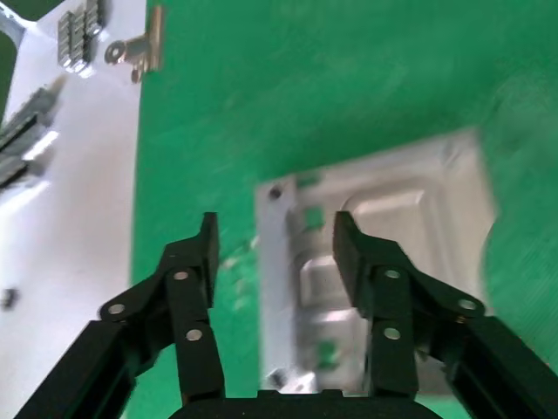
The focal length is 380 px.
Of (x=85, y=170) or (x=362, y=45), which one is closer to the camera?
(x=362, y=45)

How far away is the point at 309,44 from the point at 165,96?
0.122 metres

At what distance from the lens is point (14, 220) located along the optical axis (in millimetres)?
528

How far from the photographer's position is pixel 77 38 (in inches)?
22.57

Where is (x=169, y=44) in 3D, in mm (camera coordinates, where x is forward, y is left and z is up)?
(316, 93, 140)

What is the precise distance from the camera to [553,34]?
19.0 cm

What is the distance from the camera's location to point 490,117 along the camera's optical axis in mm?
190

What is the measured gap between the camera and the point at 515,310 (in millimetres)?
162

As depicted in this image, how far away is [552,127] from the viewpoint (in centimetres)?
17.8

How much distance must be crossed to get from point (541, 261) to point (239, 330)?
0.482ft

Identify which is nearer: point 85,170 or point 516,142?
point 516,142

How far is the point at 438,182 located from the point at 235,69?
16.3 cm

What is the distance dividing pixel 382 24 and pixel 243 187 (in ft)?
0.423

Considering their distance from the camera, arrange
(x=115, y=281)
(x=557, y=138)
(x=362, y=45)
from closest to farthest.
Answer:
1. (x=557, y=138)
2. (x=362, y=45)
3. (x=115, y=281)

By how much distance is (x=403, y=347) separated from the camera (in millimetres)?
91

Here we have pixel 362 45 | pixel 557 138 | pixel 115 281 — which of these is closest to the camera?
pixel 557 138

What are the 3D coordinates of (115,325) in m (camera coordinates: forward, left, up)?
(0.097, 0.044, -0.031)

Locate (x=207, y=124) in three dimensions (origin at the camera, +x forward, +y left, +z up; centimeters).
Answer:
(26.9, 5.1, 6.1)

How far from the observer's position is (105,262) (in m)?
0.423

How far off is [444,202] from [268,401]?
14.4 cm

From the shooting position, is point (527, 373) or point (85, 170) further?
point (85, 170)

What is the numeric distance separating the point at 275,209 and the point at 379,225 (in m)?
0.059

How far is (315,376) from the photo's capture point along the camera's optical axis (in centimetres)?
18.4
